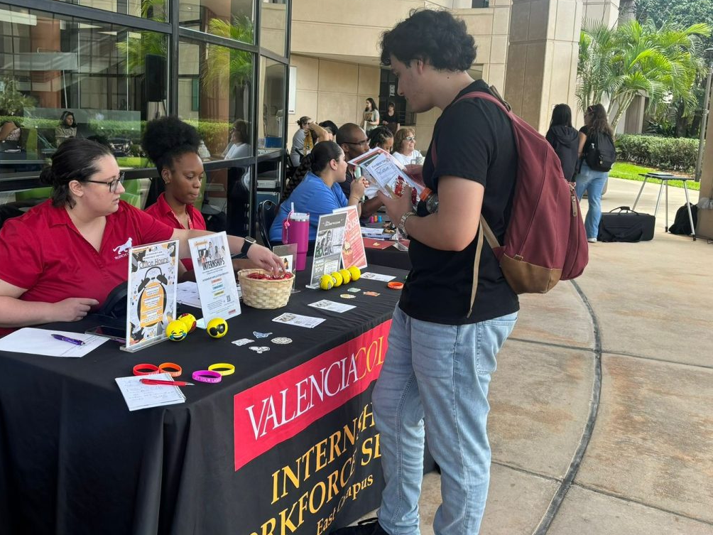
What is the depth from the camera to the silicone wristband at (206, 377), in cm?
186.2
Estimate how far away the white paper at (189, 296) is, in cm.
256.7
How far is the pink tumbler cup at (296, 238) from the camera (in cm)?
302.1
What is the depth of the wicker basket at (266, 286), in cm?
249.4
